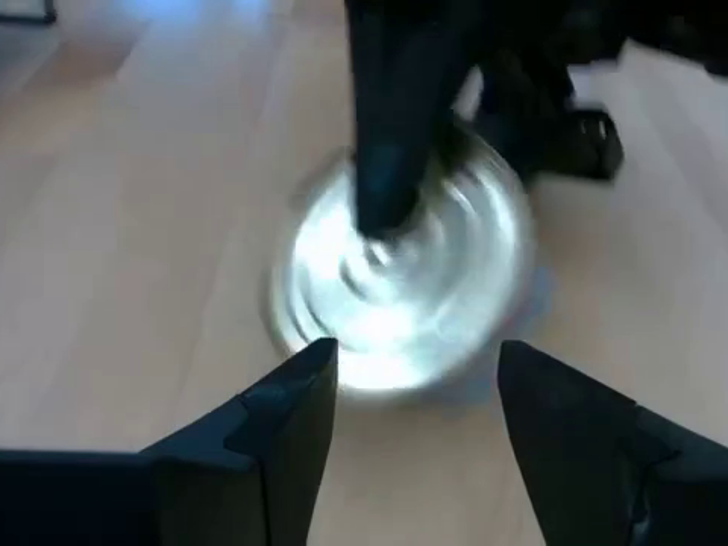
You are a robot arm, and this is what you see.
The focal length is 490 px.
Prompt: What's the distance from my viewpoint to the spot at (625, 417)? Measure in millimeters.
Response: 68mm from the camera.

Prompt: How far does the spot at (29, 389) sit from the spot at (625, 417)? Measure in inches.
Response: About 6.7in apart.

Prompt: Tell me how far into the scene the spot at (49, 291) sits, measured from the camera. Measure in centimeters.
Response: 18.2cm.

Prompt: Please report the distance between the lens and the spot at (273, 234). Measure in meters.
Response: Estimated at 0.206m.

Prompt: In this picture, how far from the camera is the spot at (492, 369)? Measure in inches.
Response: The spot at (492, 369) sits about 6.7in away.

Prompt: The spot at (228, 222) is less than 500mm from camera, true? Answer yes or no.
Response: yes

